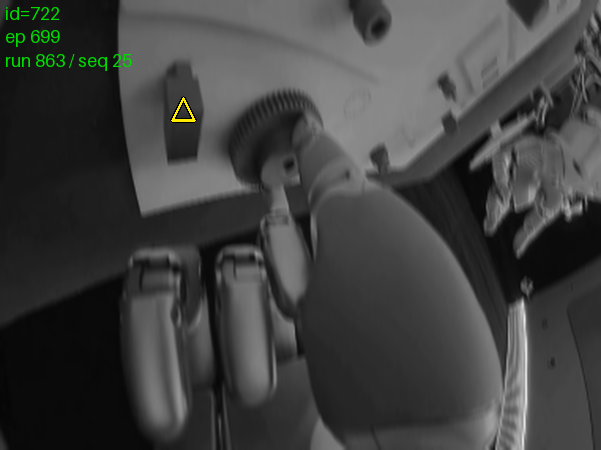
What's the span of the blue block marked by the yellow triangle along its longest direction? It measures roughly 3.3 cm.
